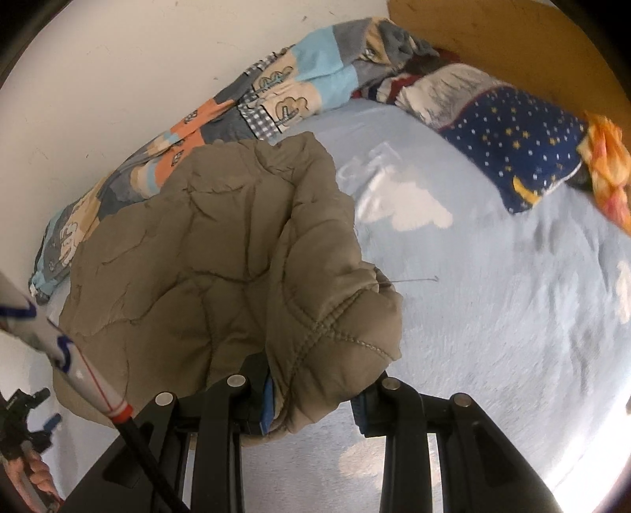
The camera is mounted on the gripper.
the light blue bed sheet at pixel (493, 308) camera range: 18.8 centimetres.
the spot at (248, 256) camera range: 16.1 centimetres.
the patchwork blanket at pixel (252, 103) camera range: 51.1 centimetres.
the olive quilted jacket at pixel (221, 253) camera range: 16.5 centimetres.
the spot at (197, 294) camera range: 16.3 centimetres.
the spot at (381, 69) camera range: 47.6 centimetres.
